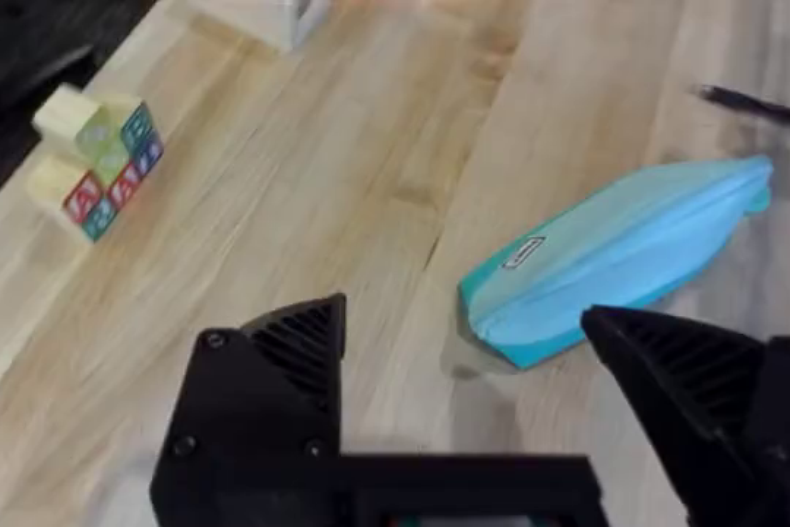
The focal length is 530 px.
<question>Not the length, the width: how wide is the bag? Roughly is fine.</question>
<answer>around 85 mm</answer>
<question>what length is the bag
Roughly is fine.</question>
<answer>around 222 mm</answer>
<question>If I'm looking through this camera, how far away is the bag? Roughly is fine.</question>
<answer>around 313 mm</answer>
